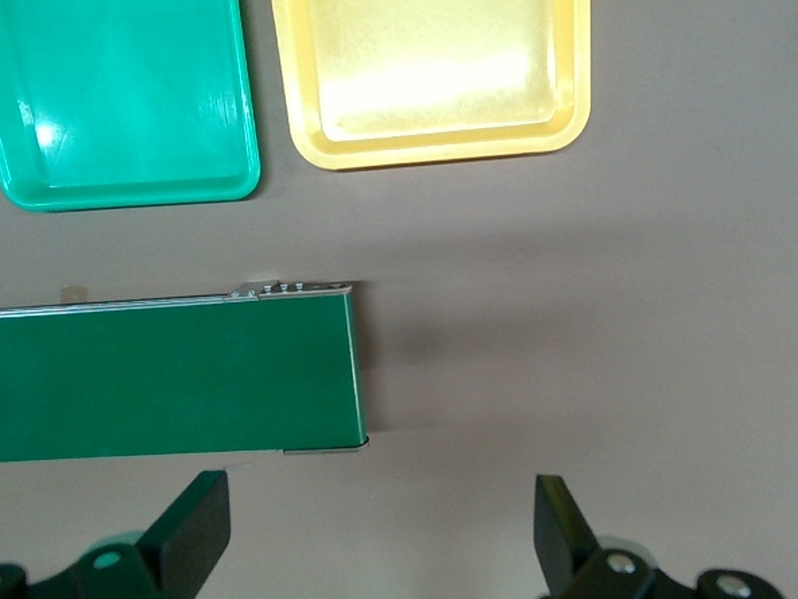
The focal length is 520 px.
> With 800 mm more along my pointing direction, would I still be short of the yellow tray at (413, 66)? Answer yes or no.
no
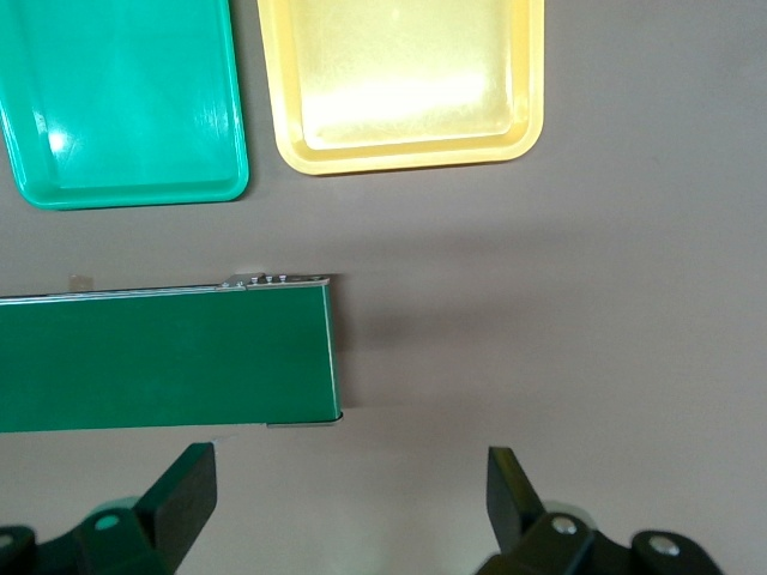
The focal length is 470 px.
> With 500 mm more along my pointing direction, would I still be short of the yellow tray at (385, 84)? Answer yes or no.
no
